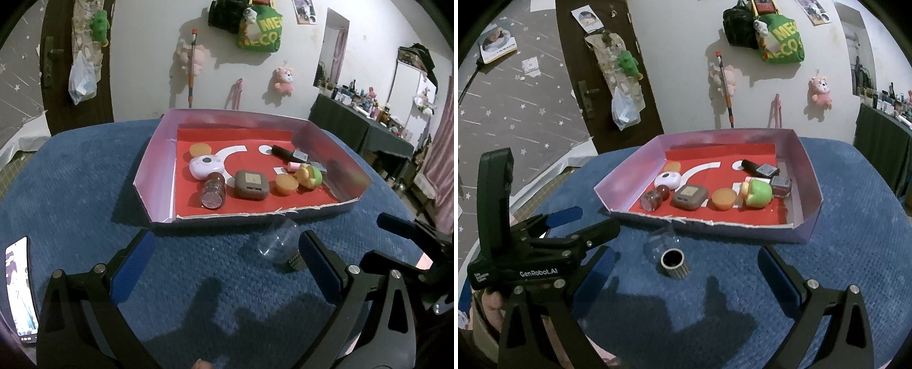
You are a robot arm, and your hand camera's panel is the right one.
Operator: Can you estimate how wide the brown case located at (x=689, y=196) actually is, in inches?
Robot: 1.9 inches
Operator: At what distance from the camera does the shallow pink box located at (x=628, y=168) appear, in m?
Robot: 0.330 meters
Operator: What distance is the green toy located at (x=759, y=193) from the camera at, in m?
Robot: 0.216 meters
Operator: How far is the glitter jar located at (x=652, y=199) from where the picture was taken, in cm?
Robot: 27.0 centimeters
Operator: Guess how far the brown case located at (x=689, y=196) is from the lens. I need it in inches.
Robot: 10.3 inches
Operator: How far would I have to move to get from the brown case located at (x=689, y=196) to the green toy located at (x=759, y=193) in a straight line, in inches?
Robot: 4.0 inches
